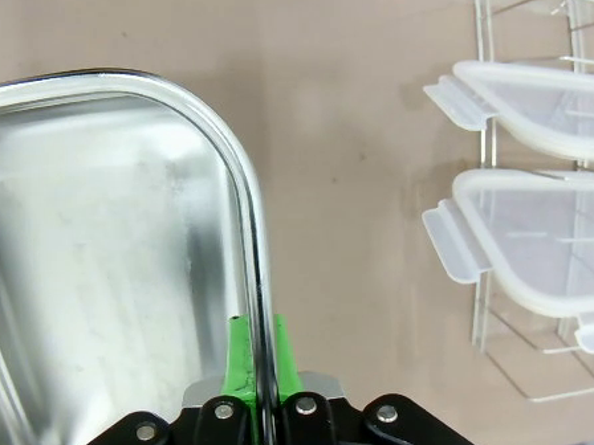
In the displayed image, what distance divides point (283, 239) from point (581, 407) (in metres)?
0.353

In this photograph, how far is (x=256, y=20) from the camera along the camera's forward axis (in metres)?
0.322

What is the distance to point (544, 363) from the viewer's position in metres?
0.394

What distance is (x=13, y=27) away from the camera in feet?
1.016

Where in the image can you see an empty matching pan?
(32, 243)

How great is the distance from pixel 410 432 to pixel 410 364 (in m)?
0.308

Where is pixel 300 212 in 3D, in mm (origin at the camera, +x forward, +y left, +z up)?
(353, -3, 7)

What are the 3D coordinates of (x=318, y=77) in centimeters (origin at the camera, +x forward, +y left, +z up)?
(33.3, -1.6, 10.3)

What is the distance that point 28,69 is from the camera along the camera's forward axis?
318mm

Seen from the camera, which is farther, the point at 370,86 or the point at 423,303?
the point at 423,303

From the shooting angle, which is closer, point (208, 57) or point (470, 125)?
point (470, 125)

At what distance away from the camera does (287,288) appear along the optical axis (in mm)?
365

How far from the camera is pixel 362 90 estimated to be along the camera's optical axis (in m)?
0.336

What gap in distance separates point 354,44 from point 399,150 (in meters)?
0.083

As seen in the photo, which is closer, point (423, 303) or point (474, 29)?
point (474, 29)

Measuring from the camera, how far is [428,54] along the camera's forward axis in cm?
33.2

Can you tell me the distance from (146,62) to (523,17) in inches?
11.38

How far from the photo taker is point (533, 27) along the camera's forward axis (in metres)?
0.330
